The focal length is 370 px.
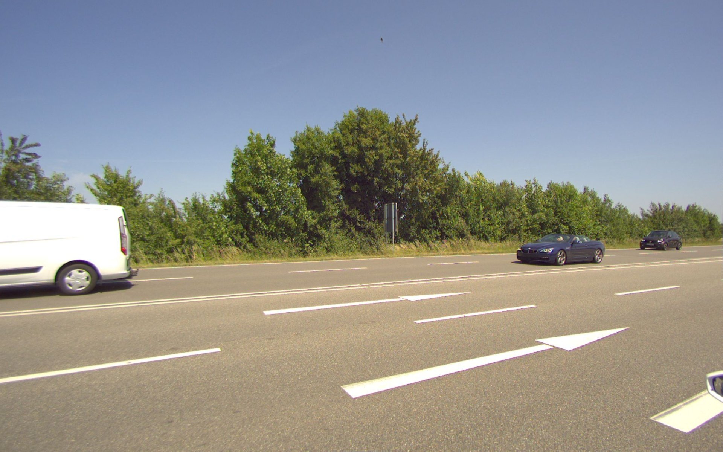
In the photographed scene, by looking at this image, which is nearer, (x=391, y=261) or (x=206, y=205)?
(x=391, y=261)

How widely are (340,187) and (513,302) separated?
1983 centimetres

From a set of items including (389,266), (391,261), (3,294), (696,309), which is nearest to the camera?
(696,309)

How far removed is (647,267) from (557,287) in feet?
25.2

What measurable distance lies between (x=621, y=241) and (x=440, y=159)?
21461 mm

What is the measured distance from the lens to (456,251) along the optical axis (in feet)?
72.3

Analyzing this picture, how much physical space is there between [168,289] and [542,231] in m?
30.6

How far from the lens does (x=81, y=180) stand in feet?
59.7

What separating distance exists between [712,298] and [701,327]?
11.1 feet

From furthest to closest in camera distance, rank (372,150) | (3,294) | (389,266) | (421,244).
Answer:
(421,244), (372,150), (389,266), (3,294)

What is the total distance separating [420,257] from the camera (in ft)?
57.6

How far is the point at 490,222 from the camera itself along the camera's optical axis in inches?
1160

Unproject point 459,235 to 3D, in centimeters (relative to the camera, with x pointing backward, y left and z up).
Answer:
(-2809, -726, -50)

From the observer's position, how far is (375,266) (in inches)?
542

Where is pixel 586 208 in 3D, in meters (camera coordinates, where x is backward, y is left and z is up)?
(-36.33, -21.81, 1.90)

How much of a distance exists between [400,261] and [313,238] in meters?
9.24

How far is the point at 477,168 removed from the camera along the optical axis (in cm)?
3352

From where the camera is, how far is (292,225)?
2156 cm

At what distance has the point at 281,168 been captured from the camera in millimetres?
21204

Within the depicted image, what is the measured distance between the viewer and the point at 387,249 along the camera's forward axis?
2095 centimetres

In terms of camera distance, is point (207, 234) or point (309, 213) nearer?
point (207, 234)

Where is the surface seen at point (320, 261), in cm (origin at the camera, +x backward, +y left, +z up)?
(-1522, 181, -130)

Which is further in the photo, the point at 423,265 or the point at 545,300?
the point at 423,265
